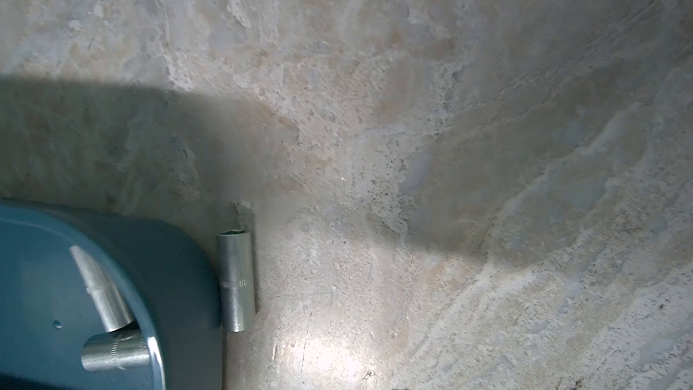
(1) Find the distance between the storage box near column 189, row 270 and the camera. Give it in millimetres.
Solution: ~131 millimetres
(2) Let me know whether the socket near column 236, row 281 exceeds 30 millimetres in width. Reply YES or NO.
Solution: NO
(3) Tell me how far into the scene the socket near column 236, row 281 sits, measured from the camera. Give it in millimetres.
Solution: ~144 millimetres
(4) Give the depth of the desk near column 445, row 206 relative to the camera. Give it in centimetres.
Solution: ~14 centimetres
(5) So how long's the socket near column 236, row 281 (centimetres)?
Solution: ~5 centimetres
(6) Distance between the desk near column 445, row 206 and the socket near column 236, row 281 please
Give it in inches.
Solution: ~4 inches
